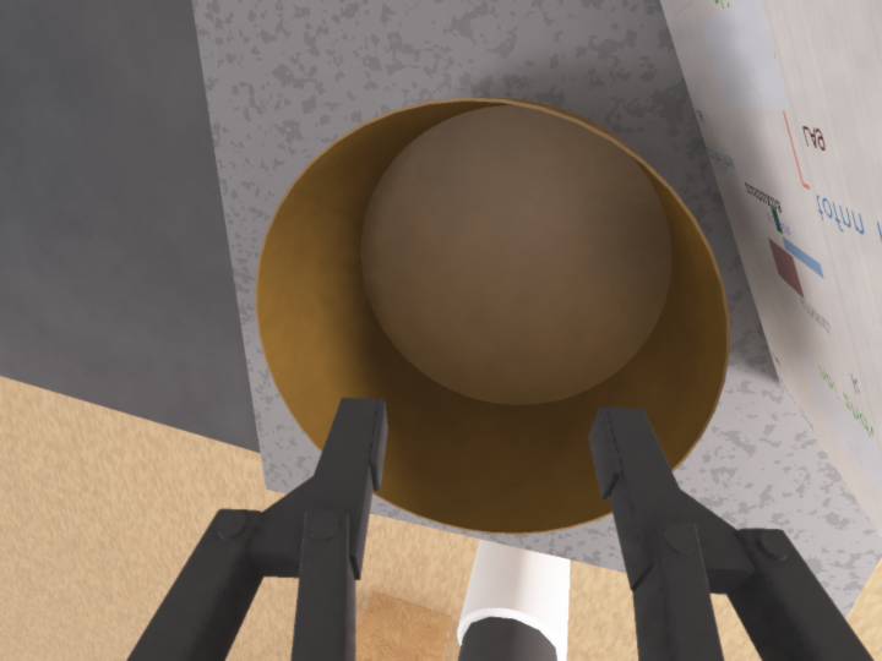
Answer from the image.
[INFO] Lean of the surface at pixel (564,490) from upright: 0°
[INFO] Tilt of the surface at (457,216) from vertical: 90°
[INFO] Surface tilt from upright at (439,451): 1°
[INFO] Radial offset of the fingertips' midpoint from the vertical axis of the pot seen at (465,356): 0.041 meters
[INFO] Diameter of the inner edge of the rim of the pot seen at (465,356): 0.188 meters
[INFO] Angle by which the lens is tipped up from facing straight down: 29°
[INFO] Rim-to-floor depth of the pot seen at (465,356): 0.107 meters
